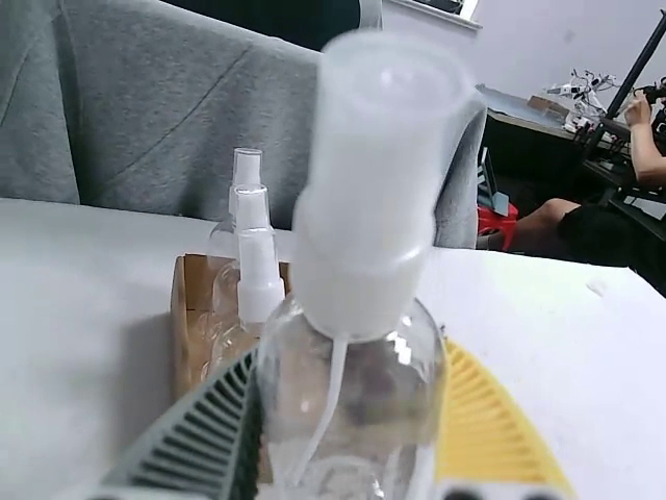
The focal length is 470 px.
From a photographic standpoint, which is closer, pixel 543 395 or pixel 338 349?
pixel 338 349

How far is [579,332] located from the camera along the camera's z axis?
19.52 inches

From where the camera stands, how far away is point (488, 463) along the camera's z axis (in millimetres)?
80

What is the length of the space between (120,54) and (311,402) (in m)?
0.415

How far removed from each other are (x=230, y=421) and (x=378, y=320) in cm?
3.4

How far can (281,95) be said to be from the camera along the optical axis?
1.492 ft

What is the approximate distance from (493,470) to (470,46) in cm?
243.7

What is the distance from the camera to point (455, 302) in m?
0.491

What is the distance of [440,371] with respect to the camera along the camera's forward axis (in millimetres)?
96

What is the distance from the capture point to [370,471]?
0.097 m

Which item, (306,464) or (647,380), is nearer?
(306,464)

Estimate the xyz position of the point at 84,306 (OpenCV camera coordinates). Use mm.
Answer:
(-183, 40, 342)

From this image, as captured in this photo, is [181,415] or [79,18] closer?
[181,415]

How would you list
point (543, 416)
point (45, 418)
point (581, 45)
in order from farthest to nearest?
point (581, 45) → point (543, 416) → point (45, 418)

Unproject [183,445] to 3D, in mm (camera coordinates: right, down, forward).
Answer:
(-27, 34, 82)

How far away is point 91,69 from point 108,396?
11.29 inches

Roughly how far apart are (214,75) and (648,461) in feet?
1.599

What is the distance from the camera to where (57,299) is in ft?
1.119

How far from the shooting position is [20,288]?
0.341 meters

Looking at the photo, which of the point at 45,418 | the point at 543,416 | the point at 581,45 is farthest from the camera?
the point at 581,45

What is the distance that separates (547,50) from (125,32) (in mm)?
2362

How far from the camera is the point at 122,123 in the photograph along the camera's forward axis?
44.1cm

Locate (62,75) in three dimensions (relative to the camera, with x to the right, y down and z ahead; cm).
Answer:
(-24.2, -15.5, 41.6)
